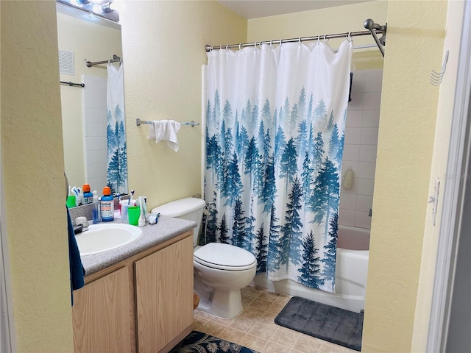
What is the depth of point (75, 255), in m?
1.08
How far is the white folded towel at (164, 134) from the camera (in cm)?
242.2
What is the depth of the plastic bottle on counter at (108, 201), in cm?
206.8
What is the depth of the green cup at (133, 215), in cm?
201.6
